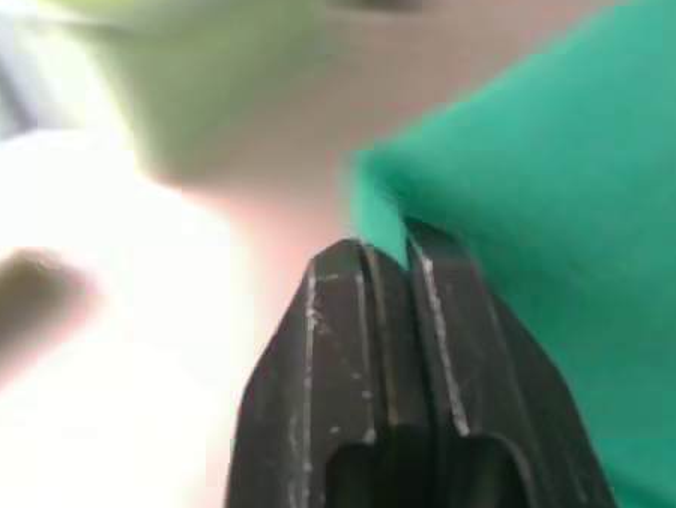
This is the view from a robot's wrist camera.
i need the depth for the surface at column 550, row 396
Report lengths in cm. 6.2
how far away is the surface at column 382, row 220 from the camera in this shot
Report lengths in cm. 8.9
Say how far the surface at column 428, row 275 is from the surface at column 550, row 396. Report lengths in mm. 19
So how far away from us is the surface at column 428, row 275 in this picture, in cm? 7.1
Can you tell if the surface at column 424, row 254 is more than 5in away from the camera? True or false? false
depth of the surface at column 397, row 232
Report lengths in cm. 8.5
